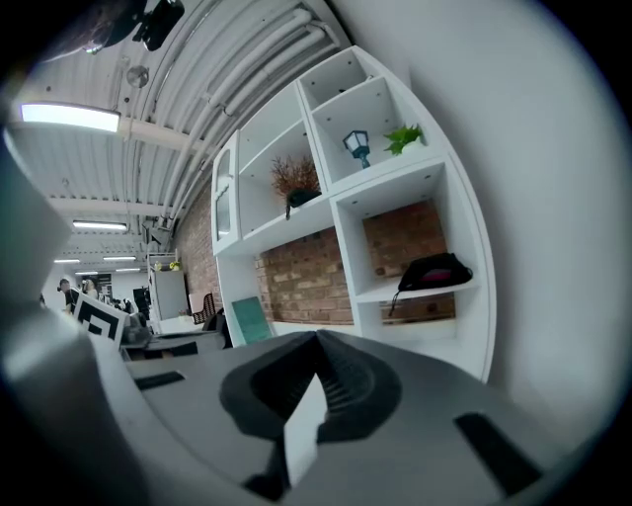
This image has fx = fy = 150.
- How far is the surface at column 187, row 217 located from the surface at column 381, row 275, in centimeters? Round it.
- 317 centimetres
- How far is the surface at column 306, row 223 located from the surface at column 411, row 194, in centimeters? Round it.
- 35 centimetres
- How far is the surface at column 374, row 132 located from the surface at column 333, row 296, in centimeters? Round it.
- 73 centimetres
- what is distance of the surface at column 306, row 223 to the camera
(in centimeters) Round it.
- 53 centimetres
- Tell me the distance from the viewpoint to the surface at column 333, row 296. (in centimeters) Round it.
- 69 centimetres
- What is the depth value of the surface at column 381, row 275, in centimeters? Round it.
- 58 centimetres
